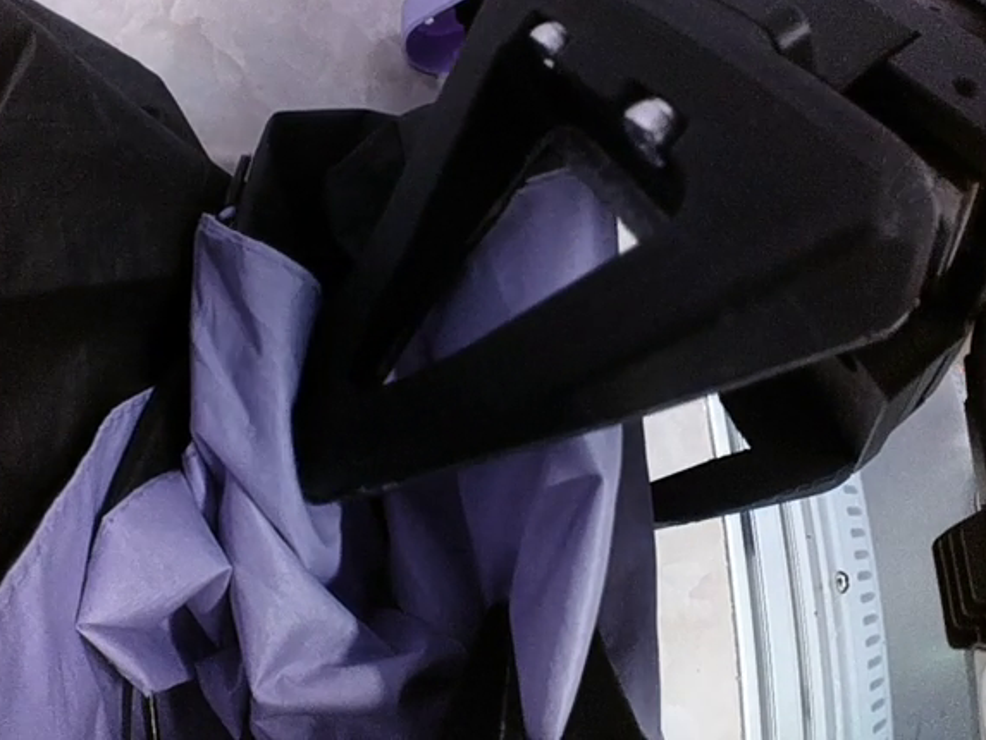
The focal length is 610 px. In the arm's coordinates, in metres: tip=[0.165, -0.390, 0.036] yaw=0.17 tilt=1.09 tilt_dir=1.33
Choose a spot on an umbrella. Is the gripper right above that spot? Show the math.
Umbrella: pixel (269, 568)
Where the gripper would land: (435, 628)
Offset right in the image ≈ -0.041 m
Offset up in the image ≈ 0.007 m
Image right, in the arm's axes = (cos(yaw), sin(yaw)) = (cos(0.17), sin(0.17)) = (0.986, 0.169)
Image up, in the arm's axes = (-sin(yaw), cos(yaw)) = (-0.169, 0.986)
Move = offset right * image right + offset up * image up = -0.041 * (0.986, 0.169) + 0.007 * (-0.169, 0.986) = (-0.042, 0.000) m
Goal = tip + move = (0.165, -0.390) + (-0.042, 0.000) = (0.123, -0.390) m
Distance to move = sqrt((-0.042)^2 + 0.000^2) = 0.042 m
Lined up (within 0.02 m)? 0.042 >= 0.02, so no
